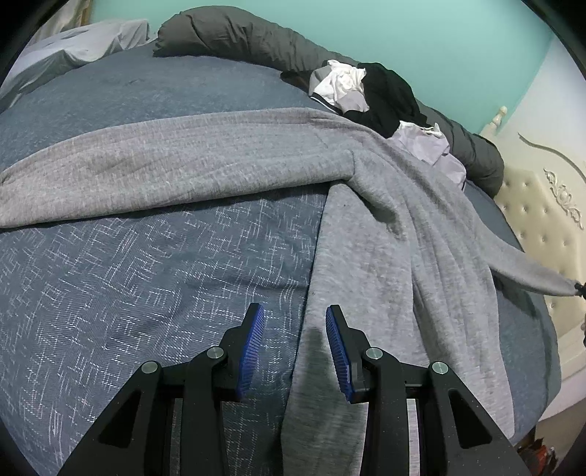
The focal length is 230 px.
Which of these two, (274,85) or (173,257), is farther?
(274,85)

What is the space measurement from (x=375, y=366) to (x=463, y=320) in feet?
0.669

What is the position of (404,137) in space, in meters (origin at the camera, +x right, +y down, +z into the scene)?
(0.282, -0.285, 0.474)

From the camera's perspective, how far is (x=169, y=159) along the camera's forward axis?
0.579ft

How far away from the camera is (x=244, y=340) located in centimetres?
8.5

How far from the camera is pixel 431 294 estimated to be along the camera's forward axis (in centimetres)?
20.3

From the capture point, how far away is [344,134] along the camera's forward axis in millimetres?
363

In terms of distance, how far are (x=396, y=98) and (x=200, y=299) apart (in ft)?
2.262

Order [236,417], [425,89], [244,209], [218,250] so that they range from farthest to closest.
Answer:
[425,89], [244,209], [218,250], [236,417]

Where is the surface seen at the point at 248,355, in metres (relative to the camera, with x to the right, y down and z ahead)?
(-0.018, 0.041, 0.080)

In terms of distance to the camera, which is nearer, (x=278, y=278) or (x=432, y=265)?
(x=278, y=278)

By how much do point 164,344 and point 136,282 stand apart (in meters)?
0.047

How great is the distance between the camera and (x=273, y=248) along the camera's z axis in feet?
0.633

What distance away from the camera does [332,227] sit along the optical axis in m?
0.221

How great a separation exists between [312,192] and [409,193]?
183 millimetres

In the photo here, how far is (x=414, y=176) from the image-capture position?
39.1 centimetres

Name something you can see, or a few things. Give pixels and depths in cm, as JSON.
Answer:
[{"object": "blue woven bedspread", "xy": [128, 285], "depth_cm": 12.2}, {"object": "blue patterned bedspread", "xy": [146, 278], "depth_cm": 13.2}]

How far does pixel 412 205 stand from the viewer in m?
0.302
